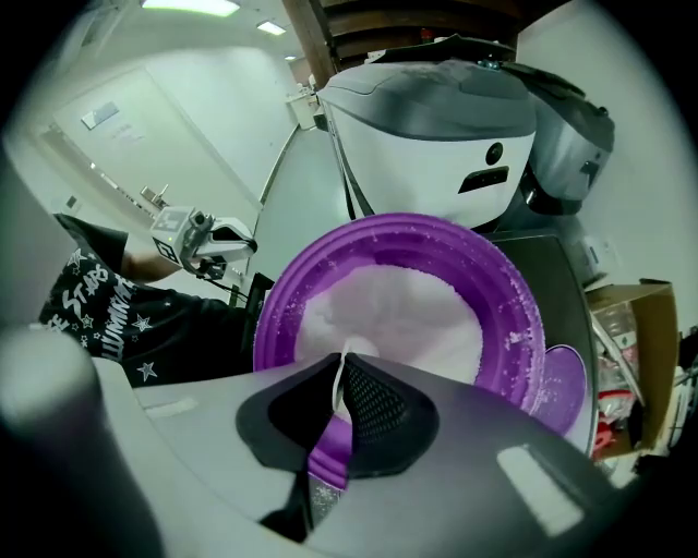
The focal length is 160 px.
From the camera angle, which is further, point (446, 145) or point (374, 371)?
point (446, 145)

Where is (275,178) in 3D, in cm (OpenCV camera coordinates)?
(-120.1, -162.7, 242.6)

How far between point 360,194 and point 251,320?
450 mm

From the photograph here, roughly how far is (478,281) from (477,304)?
0.02 meters

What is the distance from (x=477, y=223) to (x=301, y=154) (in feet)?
10.22

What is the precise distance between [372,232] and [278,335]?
99 mm

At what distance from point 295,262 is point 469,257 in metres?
0.12

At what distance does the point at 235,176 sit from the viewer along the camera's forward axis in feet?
5.78

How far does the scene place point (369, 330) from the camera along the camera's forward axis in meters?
0.14

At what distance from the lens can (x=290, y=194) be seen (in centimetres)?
204.8

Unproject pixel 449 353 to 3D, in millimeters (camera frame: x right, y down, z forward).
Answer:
(83, 64, 113)

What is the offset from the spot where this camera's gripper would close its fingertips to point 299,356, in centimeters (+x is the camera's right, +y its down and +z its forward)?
(-3.0, 1.2, 1.3)

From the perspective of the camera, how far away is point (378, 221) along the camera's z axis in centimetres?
10.9

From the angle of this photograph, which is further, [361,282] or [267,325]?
[361,282]

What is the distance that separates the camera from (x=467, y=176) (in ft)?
0.87

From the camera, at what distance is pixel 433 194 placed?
1.007 feet

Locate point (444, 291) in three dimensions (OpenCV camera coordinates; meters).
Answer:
(0.085, 0.015, 0.131)

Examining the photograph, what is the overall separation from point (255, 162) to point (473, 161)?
114.88 inches

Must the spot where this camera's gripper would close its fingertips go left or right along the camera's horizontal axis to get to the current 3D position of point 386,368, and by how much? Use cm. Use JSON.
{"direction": "right", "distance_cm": 2.8}

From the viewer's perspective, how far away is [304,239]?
162.3 cm

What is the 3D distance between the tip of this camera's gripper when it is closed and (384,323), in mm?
55

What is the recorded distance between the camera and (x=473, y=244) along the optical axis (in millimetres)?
85

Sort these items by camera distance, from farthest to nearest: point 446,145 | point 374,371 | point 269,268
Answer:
point 269,268, point 446,145, point 374,371

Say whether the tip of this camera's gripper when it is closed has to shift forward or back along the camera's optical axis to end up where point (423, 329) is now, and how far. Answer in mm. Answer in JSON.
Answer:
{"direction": "forward", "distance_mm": 25}

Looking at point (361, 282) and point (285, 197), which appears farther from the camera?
point (285, 197)

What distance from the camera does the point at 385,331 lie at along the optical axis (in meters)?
0.14

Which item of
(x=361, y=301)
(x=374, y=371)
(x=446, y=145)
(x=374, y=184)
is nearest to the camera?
(x=374, y=371)
